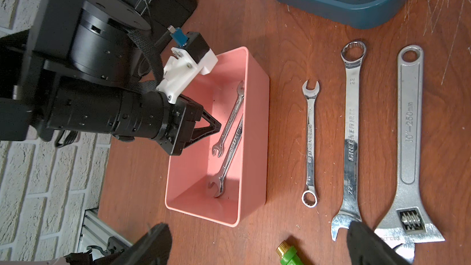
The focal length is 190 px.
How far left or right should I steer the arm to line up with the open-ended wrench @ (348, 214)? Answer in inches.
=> Right by 4in.
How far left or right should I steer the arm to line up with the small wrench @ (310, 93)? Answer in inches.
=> Right by 3in.
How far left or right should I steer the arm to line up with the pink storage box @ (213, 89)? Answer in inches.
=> Left by 4in.
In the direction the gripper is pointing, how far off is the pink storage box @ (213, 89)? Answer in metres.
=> Roughly 0.34m.
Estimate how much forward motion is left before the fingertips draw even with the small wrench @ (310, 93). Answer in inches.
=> Roughly 9in.
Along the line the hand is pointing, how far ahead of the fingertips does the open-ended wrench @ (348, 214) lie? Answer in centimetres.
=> Roughly 11cm.
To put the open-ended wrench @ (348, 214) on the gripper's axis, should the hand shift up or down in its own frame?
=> Down.
